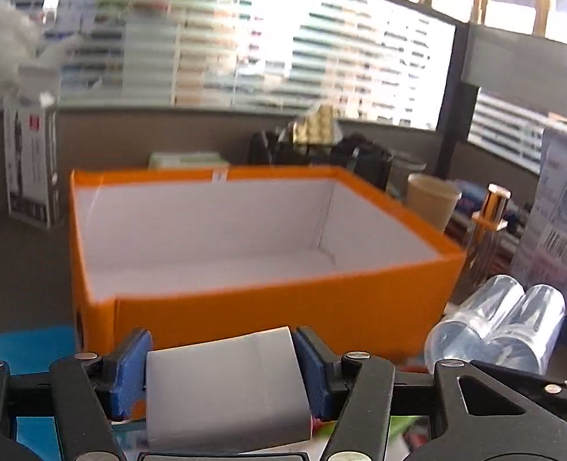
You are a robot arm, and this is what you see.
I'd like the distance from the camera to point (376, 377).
9.2 cm

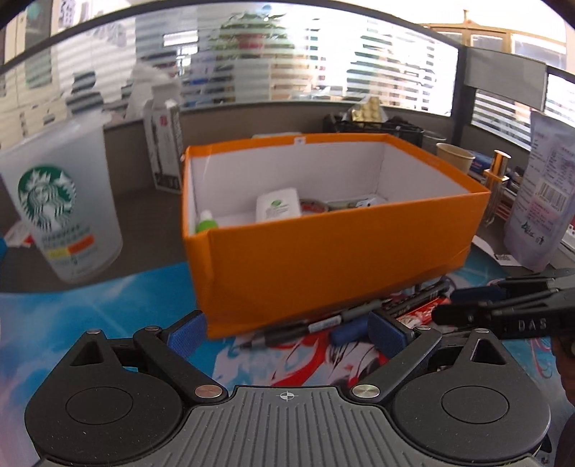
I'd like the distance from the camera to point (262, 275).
17.5 cm

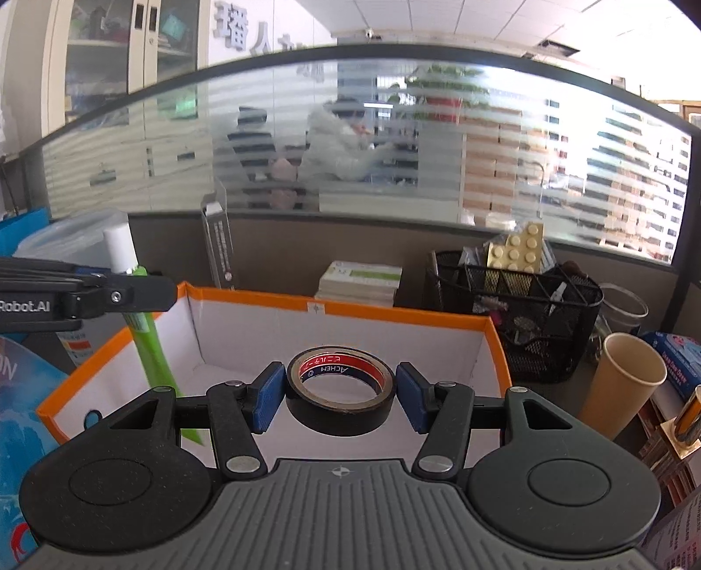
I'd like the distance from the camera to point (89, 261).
27.2 cm

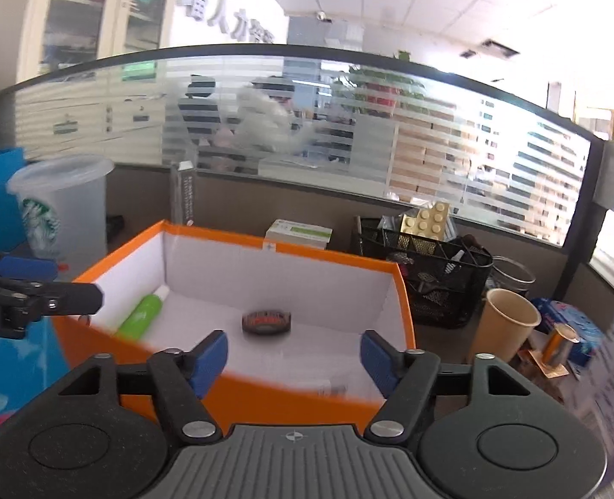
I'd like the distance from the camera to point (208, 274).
38.3 cm

